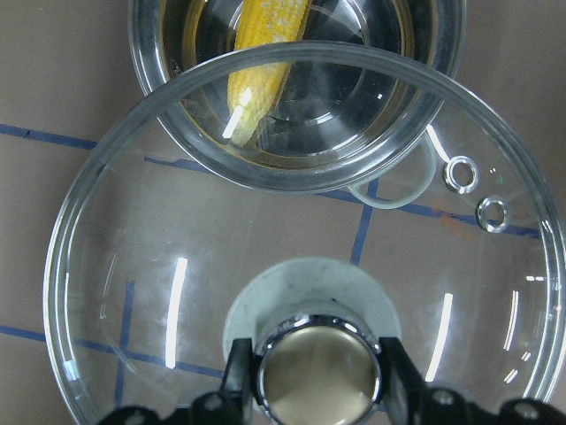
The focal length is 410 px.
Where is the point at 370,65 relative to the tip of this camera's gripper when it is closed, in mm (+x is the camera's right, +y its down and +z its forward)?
(26, -123, 24)

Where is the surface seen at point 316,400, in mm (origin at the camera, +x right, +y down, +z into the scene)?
(10, 62, 136)

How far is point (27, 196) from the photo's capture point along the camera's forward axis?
1.519 feet

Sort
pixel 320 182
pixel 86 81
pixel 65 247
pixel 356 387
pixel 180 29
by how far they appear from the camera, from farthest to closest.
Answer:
pixel 86 81 > pixel 180 29 > pixel 320 182 > pixel 65 247 > pixel 356 387

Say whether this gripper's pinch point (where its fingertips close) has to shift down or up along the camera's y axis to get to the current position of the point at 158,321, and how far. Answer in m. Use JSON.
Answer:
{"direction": "down", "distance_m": 0.063}

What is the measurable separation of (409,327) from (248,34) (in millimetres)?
349

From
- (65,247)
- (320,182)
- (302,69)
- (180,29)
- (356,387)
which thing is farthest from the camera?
(302,69)

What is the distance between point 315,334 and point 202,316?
35.1 centimetres

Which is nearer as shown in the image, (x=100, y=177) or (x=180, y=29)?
(x=100, y=177)

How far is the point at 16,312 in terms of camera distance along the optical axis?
0.490 m

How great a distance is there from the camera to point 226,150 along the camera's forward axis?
0.327m

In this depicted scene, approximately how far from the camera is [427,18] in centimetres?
31.1

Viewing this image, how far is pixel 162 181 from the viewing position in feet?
1.478

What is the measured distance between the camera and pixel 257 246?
458 mm

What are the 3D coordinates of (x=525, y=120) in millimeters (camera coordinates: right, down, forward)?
(246, -94, 419)

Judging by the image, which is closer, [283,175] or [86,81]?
[283,175]

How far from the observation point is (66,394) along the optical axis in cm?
18.2

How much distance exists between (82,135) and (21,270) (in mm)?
179

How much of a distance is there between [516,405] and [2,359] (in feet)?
1.917

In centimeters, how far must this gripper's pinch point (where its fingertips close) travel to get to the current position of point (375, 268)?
30.8

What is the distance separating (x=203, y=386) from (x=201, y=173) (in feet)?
0.773

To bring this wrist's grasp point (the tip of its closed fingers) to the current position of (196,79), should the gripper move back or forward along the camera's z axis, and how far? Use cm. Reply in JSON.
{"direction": "forward", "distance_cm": 2.3}

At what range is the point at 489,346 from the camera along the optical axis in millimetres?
463

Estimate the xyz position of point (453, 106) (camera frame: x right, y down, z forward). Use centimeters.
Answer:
(7.8, -4.9, 19.1)

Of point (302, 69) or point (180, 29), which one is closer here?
point (180, 29)

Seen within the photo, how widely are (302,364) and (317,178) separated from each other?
0.654ft

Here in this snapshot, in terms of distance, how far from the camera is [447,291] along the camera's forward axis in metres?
0.456
